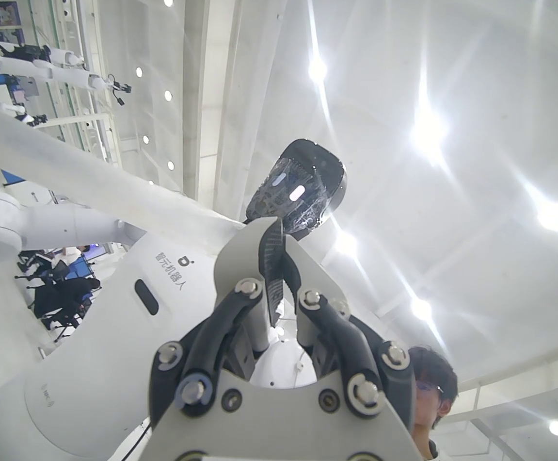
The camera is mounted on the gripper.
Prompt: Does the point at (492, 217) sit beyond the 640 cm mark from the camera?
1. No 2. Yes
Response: 1

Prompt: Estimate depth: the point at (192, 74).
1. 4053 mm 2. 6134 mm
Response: 2

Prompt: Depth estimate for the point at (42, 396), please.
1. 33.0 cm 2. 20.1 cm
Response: 1

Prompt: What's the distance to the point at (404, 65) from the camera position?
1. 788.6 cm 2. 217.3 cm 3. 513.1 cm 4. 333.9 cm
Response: 4

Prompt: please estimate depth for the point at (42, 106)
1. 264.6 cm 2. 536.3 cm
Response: 2

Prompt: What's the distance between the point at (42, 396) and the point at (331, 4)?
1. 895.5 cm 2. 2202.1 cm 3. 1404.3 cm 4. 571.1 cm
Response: 4

